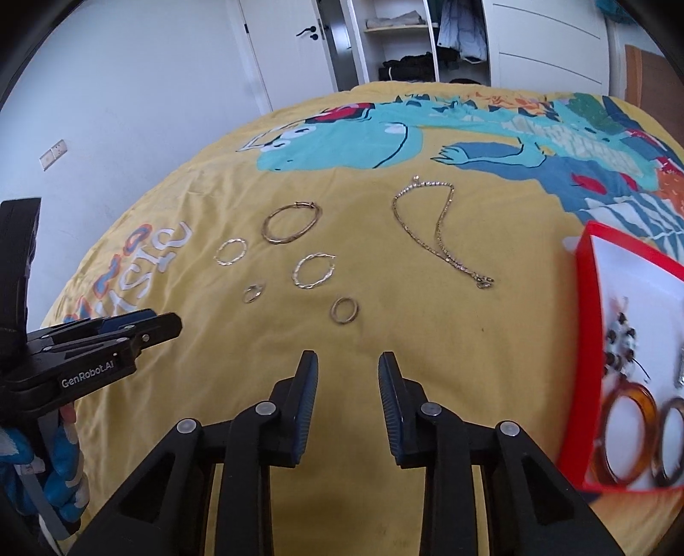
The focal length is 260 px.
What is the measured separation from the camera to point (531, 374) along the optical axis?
131 millimetres

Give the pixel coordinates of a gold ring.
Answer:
(344, 310)

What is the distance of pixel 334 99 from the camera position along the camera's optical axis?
78.9 cm

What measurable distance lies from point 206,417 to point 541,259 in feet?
0.95

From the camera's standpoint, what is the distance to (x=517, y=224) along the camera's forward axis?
0.686 feet

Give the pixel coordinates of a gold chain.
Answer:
(435, 232)

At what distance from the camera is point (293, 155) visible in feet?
1.38

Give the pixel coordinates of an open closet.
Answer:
[402, 43]

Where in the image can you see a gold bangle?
[292, 223]

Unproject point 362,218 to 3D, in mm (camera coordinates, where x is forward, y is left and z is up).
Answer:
(261, -14, 75)

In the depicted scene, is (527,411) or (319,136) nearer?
(527,411)

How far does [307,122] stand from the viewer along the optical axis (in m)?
0.59

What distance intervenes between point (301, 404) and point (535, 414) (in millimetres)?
135

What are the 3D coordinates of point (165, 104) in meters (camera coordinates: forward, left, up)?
(1.052, 1.168, 1.202)

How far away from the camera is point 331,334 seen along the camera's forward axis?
0.18 meters

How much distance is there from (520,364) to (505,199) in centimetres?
18.4

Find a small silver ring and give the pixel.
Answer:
[253, 293]

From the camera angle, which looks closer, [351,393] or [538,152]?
[351,393]

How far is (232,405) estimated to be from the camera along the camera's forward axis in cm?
15.9

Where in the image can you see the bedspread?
[428,385]

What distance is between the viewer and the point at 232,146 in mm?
617

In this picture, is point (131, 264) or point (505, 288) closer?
point (505, 288)

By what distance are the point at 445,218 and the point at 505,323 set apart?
0.400 feet
